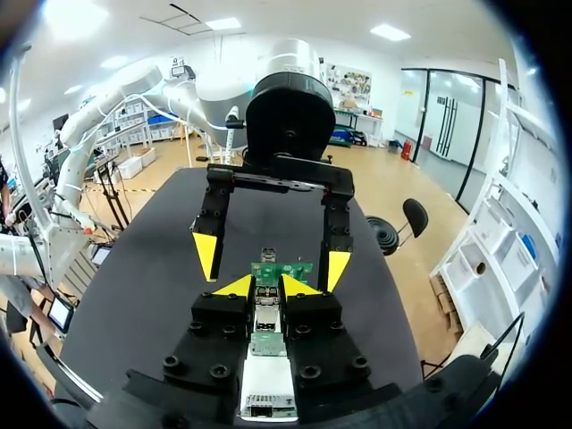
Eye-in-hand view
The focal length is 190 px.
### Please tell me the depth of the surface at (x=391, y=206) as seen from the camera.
around 184.7 cm

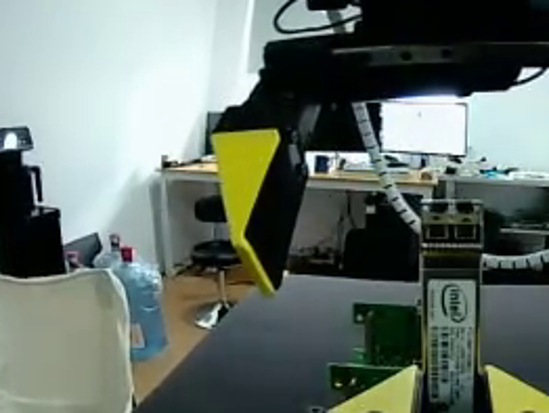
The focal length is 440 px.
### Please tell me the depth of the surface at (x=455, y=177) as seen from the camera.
around 236.4 cm

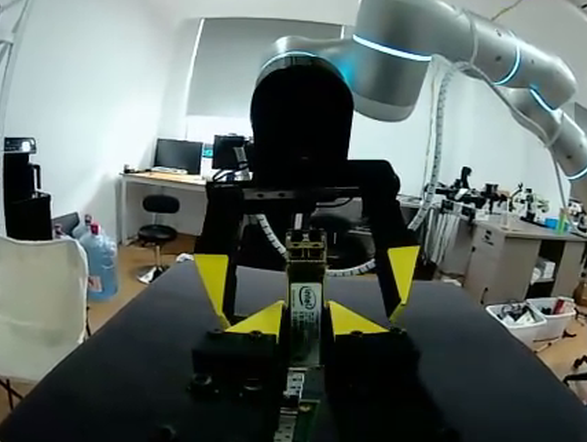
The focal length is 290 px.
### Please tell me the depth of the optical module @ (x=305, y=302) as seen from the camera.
around 10.3 cm

